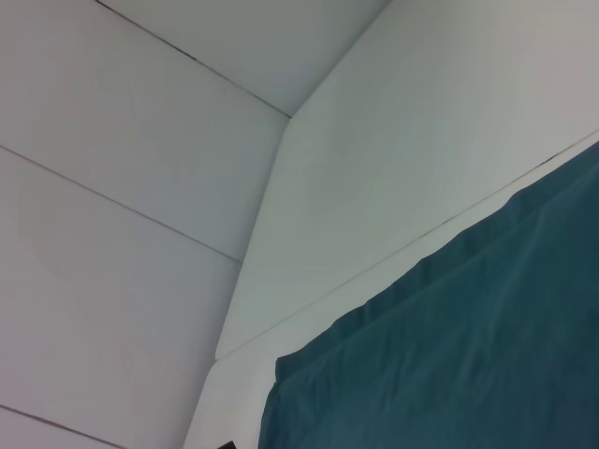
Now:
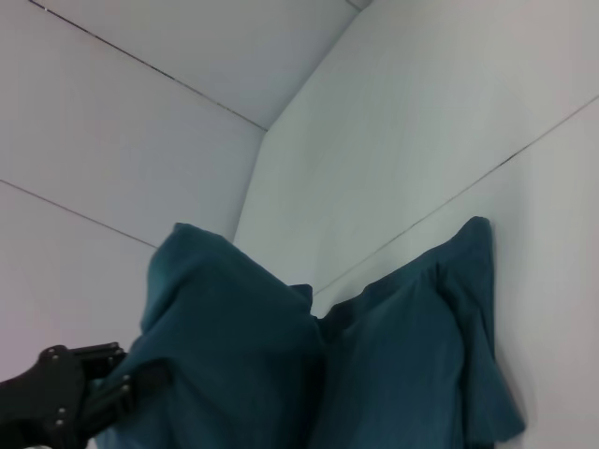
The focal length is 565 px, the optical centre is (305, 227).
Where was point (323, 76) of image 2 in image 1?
[351, 64]
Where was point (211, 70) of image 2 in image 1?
[237, 55]
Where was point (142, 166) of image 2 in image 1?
[166, 150]
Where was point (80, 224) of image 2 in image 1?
[103, 205]
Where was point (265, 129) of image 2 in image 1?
[289, 116]
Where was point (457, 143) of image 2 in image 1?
[493, 141]
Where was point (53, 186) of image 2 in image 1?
[79, 167]
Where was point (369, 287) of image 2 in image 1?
[396, 283]
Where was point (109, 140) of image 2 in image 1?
[134, 123]
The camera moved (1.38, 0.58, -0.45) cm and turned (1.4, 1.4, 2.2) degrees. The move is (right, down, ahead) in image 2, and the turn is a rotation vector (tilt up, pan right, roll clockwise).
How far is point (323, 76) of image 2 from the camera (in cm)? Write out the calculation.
Same point in image 1: (351, 64)
Lens distortion: small
With the camera's turn undone = (351, 64) rotated by (-1.4, -1.4, -2.2) degrees = (331, 78)
Shift in x = 331 − 323 = 8 px, too small to triangulate
Estimated depth ≈ 109.7 cm
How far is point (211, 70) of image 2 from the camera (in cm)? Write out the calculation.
Same point in image 1: (237, 55)
Lens distortion: small
With the camera's turn undone = (237, 55) rotated by (-1.4, -1.4, -2.2) degrees = (217, 72)
Shift in x = 217 − 211 = 6 px, too small to triangulate
Estimated depth ≈ 118.1 cm
